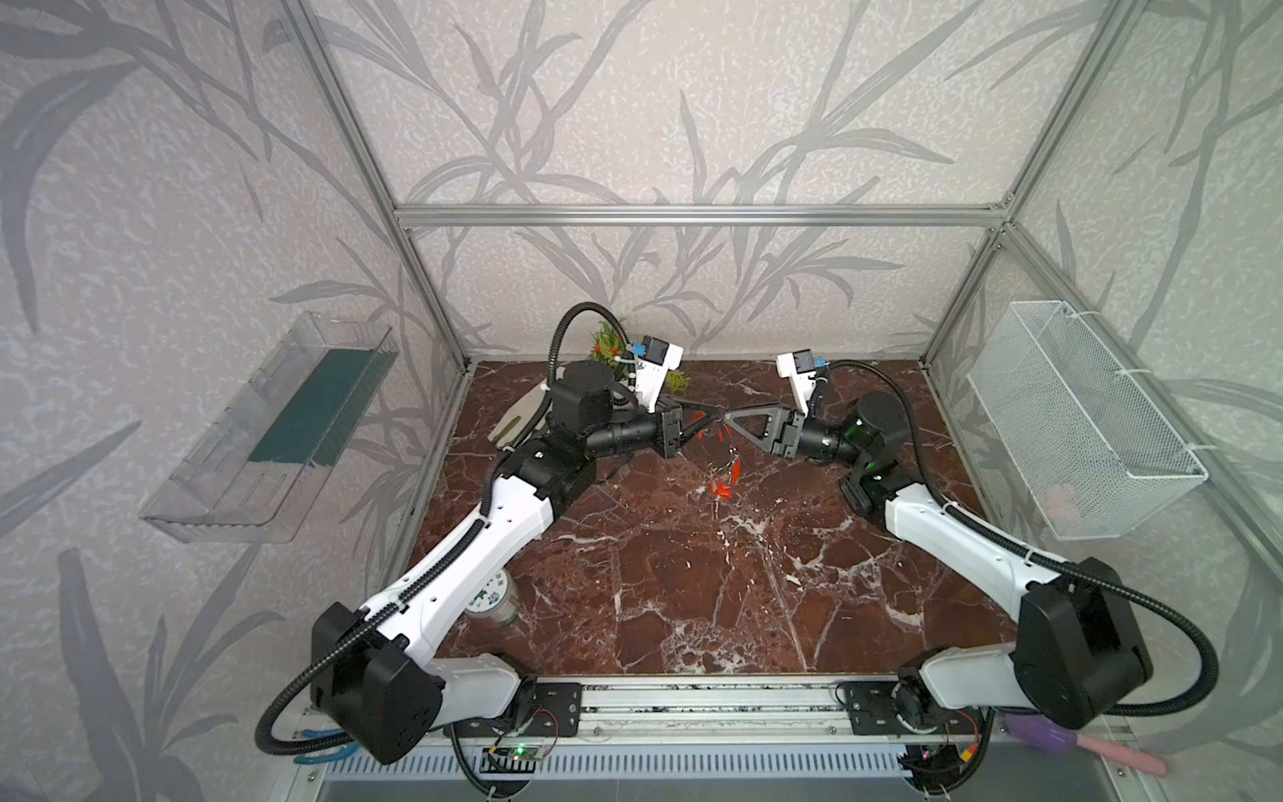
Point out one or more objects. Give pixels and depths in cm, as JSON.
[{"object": "right circuit board wires", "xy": [965, 740], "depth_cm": 72.3}, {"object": "white wire mesh basket", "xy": [1098, 454], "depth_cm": 64.1}, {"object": "aluminium frame", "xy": [1003, 219], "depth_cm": 96.7}]
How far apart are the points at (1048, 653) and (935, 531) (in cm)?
14.5
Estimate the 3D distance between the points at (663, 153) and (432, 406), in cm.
77.1
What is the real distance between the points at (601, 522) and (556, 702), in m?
0.305
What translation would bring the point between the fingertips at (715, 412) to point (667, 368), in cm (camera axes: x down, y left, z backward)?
-5.7, 6.5, 5.9
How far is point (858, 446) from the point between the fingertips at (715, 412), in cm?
19.0
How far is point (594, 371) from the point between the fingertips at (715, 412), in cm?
19.5
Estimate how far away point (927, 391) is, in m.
1.195
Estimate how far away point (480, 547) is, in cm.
46.5
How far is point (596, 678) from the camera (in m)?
0.788
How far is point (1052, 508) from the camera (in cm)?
74.7
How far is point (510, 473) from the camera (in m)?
0.529
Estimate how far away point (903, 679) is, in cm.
67.2
